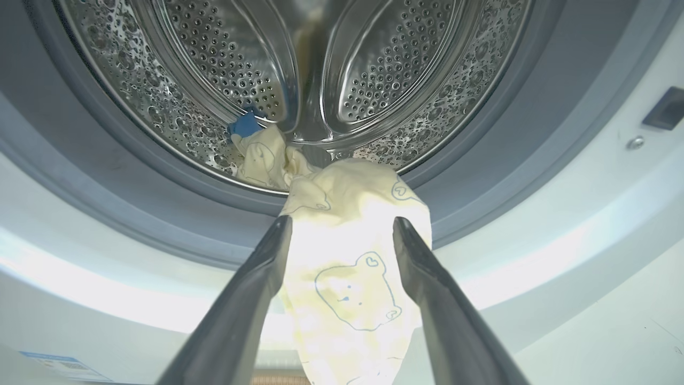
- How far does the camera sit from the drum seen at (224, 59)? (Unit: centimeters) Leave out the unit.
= 43
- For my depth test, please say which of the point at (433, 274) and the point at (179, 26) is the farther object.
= point at (179, 26)
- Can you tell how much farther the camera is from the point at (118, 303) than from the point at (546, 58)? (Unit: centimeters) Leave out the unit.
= 5
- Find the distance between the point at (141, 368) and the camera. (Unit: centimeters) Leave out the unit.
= 28
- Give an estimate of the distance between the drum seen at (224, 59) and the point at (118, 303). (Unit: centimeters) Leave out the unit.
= 38
